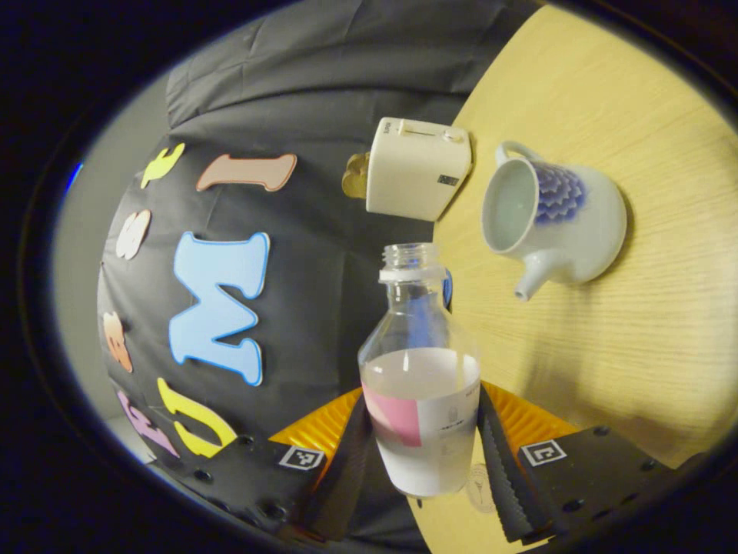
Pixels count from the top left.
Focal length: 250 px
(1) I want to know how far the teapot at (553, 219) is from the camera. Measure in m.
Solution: about 0.080 m
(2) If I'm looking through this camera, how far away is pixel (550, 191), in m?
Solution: about 0.076 m
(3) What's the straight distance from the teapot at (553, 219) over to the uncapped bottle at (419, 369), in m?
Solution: about 0.093 m
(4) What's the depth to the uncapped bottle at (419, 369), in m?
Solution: about 0.091 m
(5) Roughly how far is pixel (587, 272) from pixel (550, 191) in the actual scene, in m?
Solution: about 0.057 m
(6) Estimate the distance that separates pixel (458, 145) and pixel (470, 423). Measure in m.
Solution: about 0.375 m
